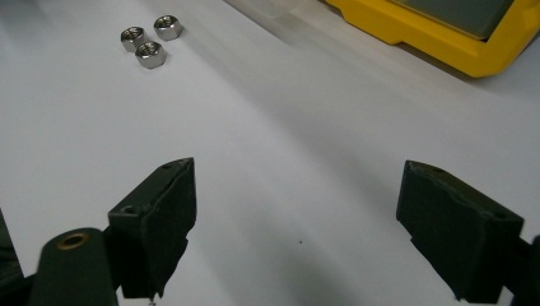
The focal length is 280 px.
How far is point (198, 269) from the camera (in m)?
0.147
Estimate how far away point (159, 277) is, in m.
0.070
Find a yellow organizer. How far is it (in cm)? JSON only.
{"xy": [392, 22], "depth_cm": 20.7}
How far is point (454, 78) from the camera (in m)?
0.197
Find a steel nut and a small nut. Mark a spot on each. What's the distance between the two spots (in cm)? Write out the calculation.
Steel nut: pixel (131, 36), depth ≈ 25.0 cm
Small nut: pixel (167, 27), depth ≈ 25.0 cm
Difference across the image ≈ 3.3 cm
Depth difference = 25.0 − 25.0 = 0.0 cm
Straight-line distance = √(difference across the image² + depth difference²) = √(3.3² + 0.0²) = 3.3 cm
